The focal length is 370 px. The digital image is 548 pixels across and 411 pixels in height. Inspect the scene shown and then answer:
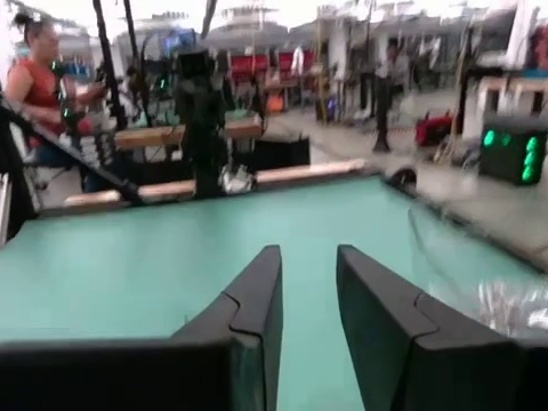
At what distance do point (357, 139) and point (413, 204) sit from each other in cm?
447.1

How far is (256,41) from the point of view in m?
4.895

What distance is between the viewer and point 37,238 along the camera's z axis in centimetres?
63.5

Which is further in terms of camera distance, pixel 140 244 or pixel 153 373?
pixel 140 244

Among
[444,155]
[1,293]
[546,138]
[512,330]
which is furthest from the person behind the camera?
[444,155]

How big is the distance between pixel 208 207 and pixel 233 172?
0.124 meters

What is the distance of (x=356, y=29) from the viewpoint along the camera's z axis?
4843 millimetres

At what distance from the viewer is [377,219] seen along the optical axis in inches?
23.99

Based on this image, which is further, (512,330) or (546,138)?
(546,138)

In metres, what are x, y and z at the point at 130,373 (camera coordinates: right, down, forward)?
(-0.013, 0.016, 0.034)

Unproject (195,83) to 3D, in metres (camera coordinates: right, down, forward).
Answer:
(-0.117, -0.182, 0.553)

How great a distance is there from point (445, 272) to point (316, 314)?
175 millimetres

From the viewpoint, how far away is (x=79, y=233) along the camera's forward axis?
2.094ft

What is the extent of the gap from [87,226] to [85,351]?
70.9 centimetres

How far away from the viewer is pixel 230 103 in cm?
56.9

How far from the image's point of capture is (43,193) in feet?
2.467

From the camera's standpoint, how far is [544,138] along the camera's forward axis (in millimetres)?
3055
